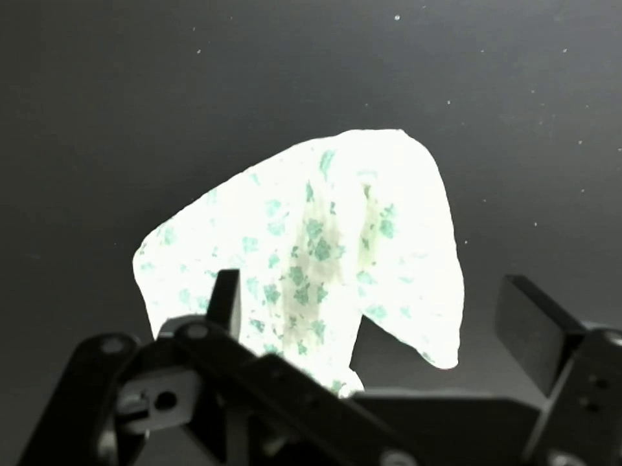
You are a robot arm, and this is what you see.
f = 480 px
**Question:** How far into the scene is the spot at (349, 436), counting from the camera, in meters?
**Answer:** approx. 0.074m

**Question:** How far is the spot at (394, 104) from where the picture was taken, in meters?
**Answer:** approx. 0.302m

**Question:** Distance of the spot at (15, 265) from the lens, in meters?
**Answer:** approx. 0.343m

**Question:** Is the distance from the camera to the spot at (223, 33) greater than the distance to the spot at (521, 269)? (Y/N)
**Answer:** N

